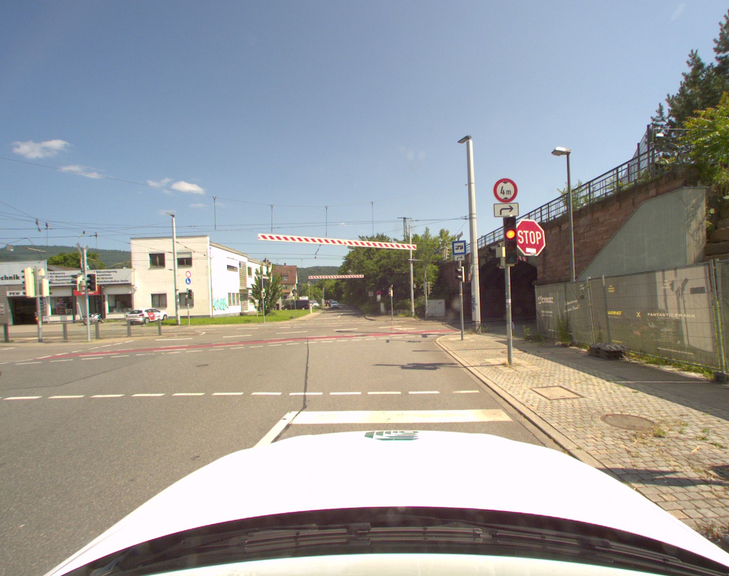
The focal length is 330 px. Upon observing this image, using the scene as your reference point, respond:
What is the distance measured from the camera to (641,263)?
11.5 m

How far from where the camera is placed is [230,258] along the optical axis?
139 feet

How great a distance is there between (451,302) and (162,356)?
94.2 ft

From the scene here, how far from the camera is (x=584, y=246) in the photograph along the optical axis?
49.0ft

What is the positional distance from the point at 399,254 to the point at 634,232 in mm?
25283

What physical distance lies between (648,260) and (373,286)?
31207 millimetres

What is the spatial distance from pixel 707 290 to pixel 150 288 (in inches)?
1673

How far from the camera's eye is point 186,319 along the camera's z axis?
34364 mm

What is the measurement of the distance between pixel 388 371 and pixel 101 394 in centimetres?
550

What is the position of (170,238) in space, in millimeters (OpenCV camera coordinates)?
(-20327, -5071, 36923)

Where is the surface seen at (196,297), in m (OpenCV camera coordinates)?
(-17.69, 1.09, 36.47)

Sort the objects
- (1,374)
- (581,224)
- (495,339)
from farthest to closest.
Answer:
(581,224) → (495,339) → (1,374)

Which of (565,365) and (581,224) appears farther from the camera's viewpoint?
(581,224)

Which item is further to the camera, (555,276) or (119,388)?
(555,276)

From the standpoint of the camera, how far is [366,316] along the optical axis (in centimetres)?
3695

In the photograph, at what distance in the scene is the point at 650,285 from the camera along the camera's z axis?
6.42 m

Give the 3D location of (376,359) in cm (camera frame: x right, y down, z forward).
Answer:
(38, 204, 942)

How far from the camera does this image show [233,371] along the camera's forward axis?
818 cm

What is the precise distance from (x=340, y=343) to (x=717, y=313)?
10.9m

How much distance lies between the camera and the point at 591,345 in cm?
794

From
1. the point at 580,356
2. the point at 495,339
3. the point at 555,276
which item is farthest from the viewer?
the point at 555,276

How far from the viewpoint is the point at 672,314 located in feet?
19.4

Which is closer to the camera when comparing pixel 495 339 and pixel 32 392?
pixel 32 392
